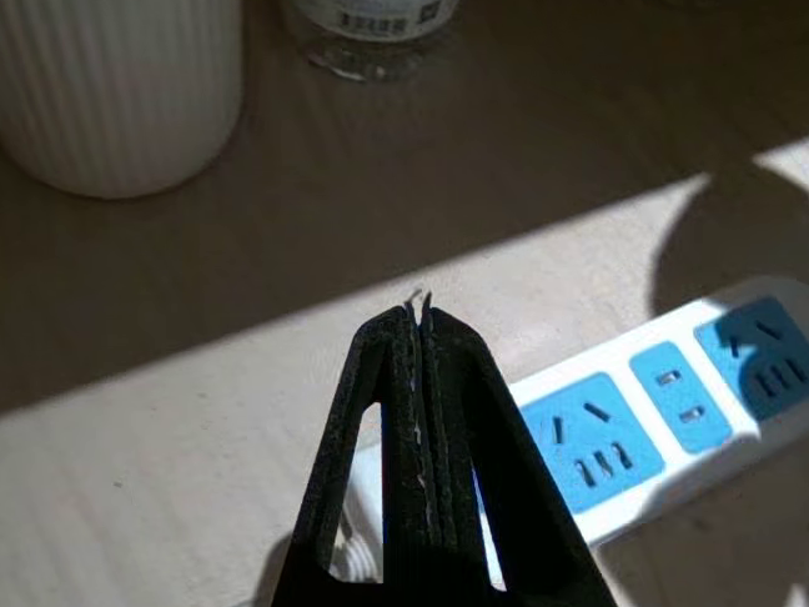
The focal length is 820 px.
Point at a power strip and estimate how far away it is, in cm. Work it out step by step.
Pixel: (667, 407)
Endpoints: (659, 317), (736, 472)
Apparent span = √((736 − 659)² + (472 − 317)²) = 173 px
Real span ≈ 5.9 cm
Distance = focal length × real span ÷ apparent span = 820 × 5.9 ÷ 173 = 28.0 cm
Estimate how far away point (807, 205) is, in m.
0.33
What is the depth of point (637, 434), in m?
0.27
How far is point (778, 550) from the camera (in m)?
0.27
